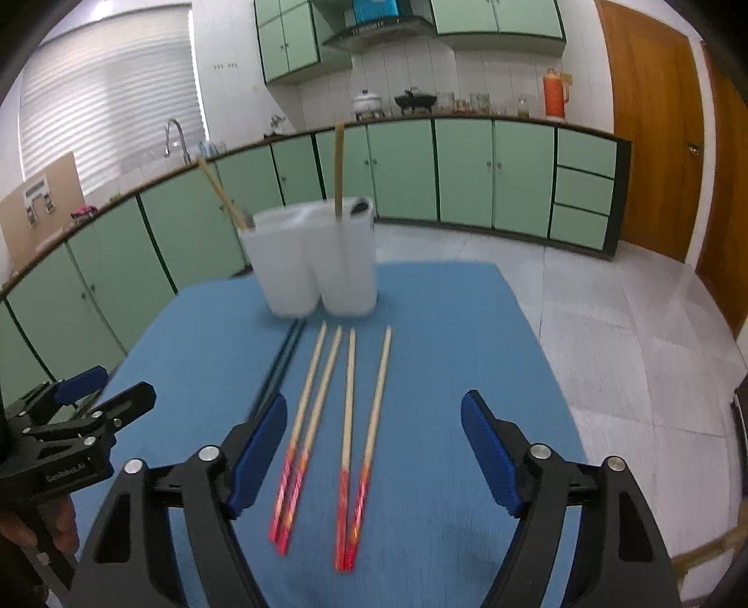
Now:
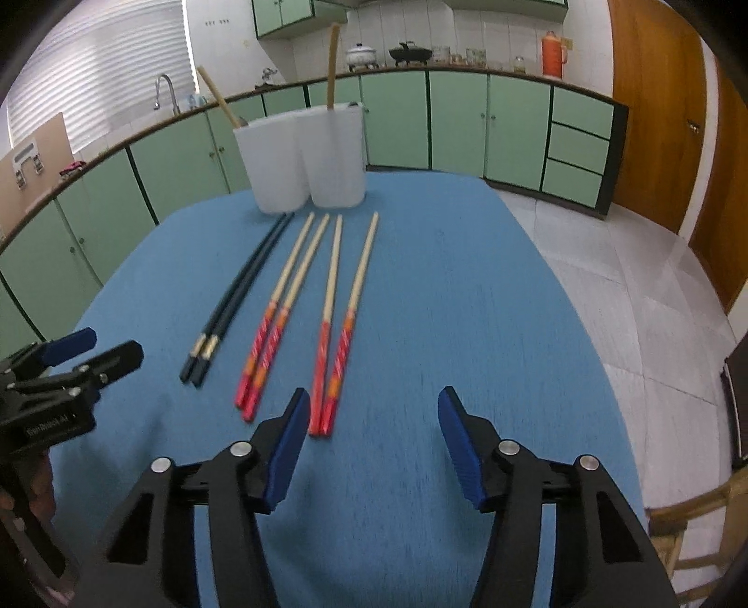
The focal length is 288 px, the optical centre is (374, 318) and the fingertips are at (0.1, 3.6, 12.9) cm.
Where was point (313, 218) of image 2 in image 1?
[326, 331]
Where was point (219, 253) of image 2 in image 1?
[233, 364]
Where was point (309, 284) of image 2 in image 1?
[326, 419]
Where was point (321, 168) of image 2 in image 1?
[332, 278]
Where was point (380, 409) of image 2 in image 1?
[395, 546]
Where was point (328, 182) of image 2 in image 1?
[339, 289]
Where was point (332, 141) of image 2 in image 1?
[341, 252]
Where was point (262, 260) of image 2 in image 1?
[279, 382]
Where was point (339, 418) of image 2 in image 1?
[360, 557]
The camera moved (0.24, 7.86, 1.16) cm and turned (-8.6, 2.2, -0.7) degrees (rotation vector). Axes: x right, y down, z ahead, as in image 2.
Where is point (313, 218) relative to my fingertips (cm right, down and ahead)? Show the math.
Same point in image 1: (326, 331)
Lens distortion: too large to triangulate
Depth by eye ≈ 31.2 cm
Right of the camera ≈ -7.0 cm
Down from the camera ≈ -11.5 cm
From the fingertips = (right, down, depth) - fingertips = (-7.0, -11.5, 31.2) - (0.1, 3.6, 12.9) = (-7.1, -15.1, 18.3) cm
Would closing now pinch that exact spot? no
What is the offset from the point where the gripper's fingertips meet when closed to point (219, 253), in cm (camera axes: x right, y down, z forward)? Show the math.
Same point in image 1: (233, 364)
Lens distortion: too large to triangulate
Depth by eye ≈ 28.8 cm
Right of the camera ≈ -17.7 cm
Down from the camera ≈ -7.3 cm
From the fingertips = (right, down, depth) - fingertips = (-17.7, -7.3, 28.8) - (0.1, 3.6, 12.9) = (-17.8, -10.9, 15.9) cm
Would closing now pinch that exact spot? no
